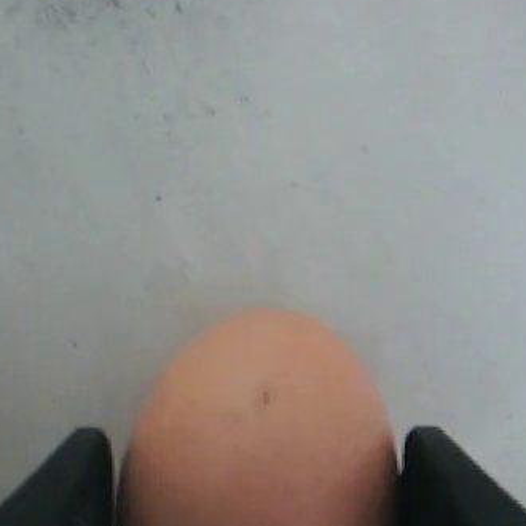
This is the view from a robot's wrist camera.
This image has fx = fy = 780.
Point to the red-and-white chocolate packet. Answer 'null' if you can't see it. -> null
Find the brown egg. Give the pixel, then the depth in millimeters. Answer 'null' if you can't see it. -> 254,499, 105 millimeters
